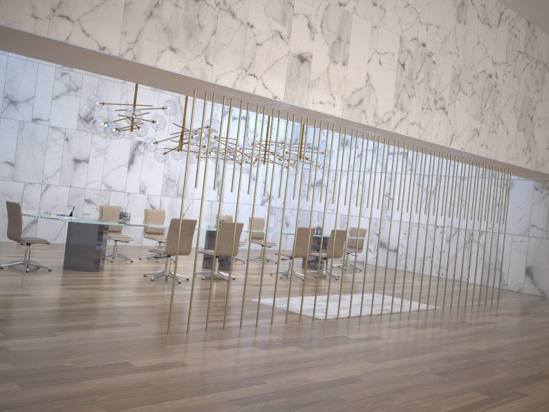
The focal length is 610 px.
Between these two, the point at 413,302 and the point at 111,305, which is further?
the point at 413,302

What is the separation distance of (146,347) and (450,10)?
20.9 feet

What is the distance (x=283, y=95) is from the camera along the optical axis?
656 centimetres

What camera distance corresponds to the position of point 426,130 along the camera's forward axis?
8.57 m

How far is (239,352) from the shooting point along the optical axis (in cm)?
569

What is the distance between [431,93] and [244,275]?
485 cm

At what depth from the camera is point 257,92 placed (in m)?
6.29

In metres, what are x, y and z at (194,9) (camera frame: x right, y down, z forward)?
(-0.74, -1.83, 5.65)

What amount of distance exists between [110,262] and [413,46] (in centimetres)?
650

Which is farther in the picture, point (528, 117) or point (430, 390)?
point (528, 117)

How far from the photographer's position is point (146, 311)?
711 centimetres

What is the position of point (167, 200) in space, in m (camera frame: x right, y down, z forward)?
(-2.65, -0.15, 15.22)

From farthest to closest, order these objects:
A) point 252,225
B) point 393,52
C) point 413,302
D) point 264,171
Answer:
point 264,171, point 413,302, point 393,52, point 252,225

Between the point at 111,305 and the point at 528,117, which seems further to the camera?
the point at 528,117

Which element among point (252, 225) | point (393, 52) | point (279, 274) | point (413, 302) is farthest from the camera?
point (279, 274)

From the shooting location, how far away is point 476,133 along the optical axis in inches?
377

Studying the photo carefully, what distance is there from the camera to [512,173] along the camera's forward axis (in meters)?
12.5

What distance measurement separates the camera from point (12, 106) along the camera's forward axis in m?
12.4

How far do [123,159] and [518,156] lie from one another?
28.1 feet

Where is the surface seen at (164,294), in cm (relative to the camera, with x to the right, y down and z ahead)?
(-150, 120, 841)

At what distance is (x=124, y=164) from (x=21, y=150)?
7.92 feet

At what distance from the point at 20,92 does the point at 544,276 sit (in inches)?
461

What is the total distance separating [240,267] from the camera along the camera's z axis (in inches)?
493
